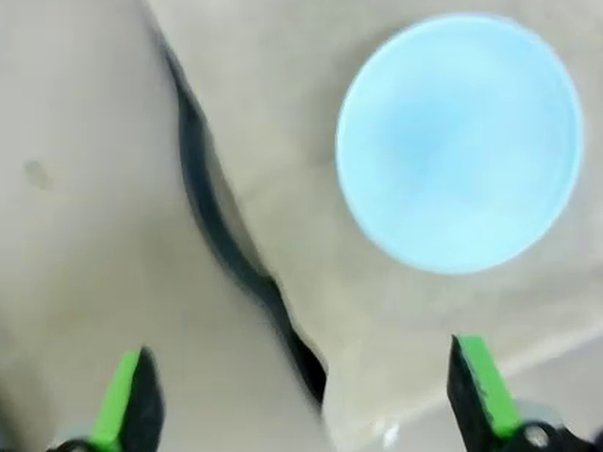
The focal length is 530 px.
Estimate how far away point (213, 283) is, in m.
0.28
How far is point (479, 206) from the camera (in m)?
0.23
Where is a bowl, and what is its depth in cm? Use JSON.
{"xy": [459, 143], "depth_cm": 22.4}
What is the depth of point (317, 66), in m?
0.26
